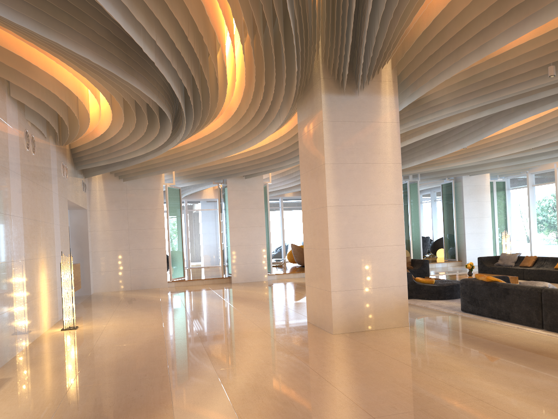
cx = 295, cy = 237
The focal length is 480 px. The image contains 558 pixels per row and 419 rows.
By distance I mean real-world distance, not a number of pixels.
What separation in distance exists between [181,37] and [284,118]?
290 cm

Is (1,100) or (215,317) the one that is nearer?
(1,100)

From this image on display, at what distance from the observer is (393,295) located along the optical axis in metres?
7.35

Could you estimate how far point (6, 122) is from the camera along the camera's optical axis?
22.4 feet

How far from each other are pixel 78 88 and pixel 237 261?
29.9 feet

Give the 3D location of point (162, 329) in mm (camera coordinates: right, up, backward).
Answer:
(-2244, -1556, -8149)

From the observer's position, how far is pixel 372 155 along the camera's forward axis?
7.28m

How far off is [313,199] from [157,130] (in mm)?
3696

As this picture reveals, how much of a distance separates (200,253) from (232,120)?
1424cm

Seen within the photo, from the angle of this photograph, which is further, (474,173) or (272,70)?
(474,173)

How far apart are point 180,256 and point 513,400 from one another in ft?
46.0

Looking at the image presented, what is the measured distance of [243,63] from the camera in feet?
25.2

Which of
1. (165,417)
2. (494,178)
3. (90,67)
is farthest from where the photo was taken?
(494,178)

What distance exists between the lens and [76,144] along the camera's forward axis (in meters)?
11.8

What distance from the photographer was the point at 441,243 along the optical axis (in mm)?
22958

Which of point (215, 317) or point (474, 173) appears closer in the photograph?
point (215, 317)

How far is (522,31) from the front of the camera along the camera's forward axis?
5.21 meters

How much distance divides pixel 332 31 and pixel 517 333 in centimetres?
469

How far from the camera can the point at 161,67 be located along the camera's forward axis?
5.78 m

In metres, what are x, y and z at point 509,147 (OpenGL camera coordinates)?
(5.93, 2.50, -13.40)

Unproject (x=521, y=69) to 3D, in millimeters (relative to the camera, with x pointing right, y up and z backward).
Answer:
(3290, 2441, -7035)

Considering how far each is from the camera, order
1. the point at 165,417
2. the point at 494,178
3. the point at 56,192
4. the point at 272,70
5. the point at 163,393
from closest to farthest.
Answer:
1. the point at 165,417
2. the point at 163,393
3. the point at 272,70
4. the point at 56,192
5. the point at 494,178

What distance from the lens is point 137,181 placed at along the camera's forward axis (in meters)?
15.7
